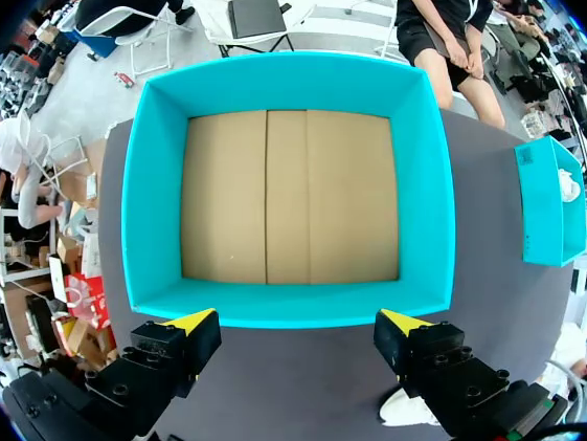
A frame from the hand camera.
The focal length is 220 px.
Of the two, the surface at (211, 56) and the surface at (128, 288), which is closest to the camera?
The surface at (128, 288).
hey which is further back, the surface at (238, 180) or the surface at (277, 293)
The surface at (238, 180).
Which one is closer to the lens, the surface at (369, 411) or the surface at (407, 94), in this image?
The surface at (407, 94).
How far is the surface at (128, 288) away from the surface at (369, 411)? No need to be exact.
0.50 m.
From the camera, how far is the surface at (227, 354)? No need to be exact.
0.33 m.
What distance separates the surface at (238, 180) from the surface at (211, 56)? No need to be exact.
1.45 m.
